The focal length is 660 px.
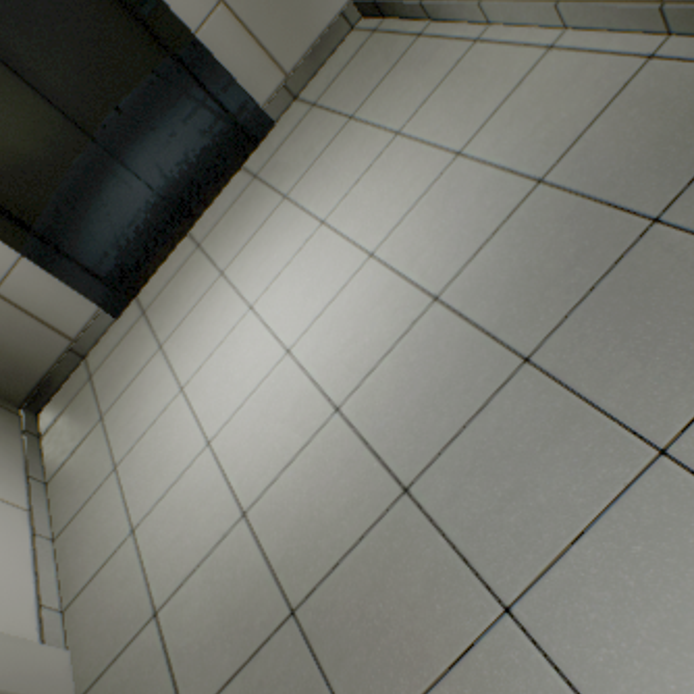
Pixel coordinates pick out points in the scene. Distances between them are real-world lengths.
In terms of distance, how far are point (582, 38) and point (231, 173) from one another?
2.21 meters

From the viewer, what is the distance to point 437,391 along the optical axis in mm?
2021

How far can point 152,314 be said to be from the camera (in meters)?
3.86

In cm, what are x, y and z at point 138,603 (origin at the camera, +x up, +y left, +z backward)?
(-98, 79, -242)

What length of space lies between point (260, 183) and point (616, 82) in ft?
6.68

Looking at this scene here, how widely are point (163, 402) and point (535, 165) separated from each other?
1.94 metres

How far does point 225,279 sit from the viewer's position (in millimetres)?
3470

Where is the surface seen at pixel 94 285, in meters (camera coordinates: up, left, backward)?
(0.32, 1.48, -4.06)

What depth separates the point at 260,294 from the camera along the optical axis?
313 cm

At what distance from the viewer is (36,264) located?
3892 millimetres

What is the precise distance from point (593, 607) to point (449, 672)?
14.7 inches

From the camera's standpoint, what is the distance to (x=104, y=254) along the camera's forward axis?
4159 millimetres

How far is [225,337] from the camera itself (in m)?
3.13

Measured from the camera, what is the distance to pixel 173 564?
2412 millimetres

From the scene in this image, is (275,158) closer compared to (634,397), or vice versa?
(634,397)

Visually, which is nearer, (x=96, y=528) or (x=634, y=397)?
(x=634, y=397)

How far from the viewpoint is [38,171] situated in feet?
12.7

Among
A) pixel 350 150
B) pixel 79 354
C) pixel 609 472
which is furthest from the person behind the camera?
pixel 79 354

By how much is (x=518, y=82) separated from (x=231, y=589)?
2.14 metres

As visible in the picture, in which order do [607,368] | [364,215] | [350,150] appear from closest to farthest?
[607,368], [364,215], [350,150]

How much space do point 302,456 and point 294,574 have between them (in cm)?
44

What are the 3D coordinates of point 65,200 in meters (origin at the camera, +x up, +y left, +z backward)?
(0.78, 1.58, -3.97)

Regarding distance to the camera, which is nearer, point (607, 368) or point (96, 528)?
point (607, 368)
